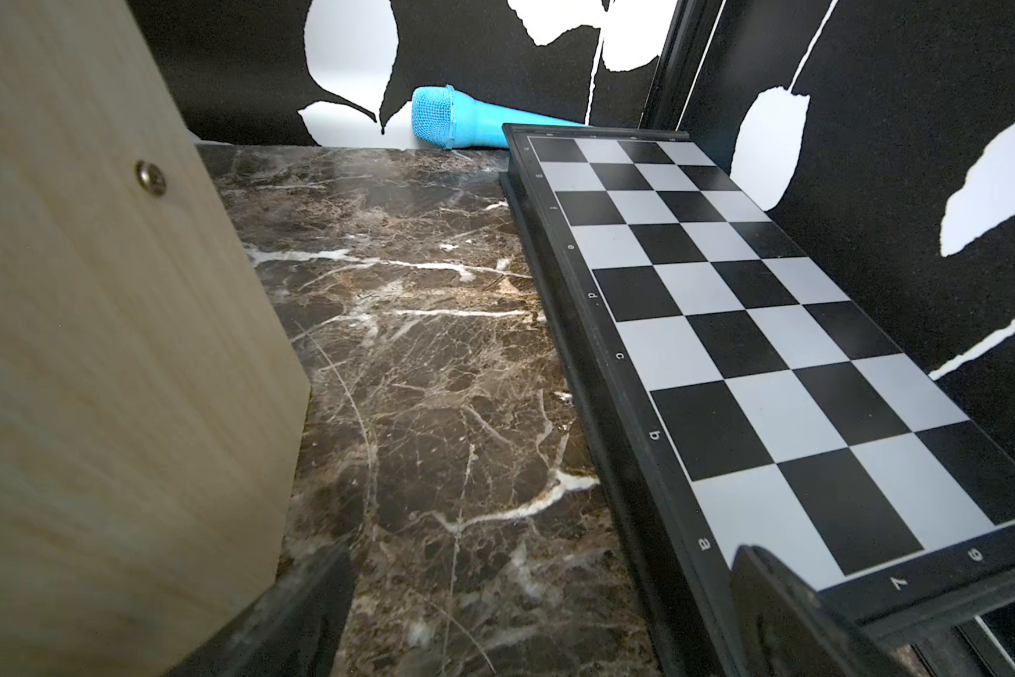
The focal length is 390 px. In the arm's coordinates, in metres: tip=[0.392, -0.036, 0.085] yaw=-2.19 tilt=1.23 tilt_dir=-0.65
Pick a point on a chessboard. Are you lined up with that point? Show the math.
Chessboard: pixel (738, 318)
Where the gripper would land if lowered vertically: (516, 624)
Offset right in the picture ≈ 0.112 m
Offset up in the picture ≈ 0.127 m
Picture right, in the arm's axes = (cos(yaw), sin(yaw)) = (cos(-2.19), sin(-2.19)) = (-0.580, -0.814)
Picture up, in the arm's axes = (-sin(yaw), cos(yaw)) = (0.814, -0.580)
Move = offset right × picture right + offset up × picture up = 0.112 × (-0.580, -0.814) + 0.127 × (0.814, -0.580) = (0.038, -0.165) m
New position = tip + move = (0.392, -0.036) + (0.038, -0.165) = (0.430, -0.201) m
Length of the move = √(0.038² + (-0.165)²) = 0.169 m
Lined up (within 0.02 m)? 0.169 ≥ 0.02, so no
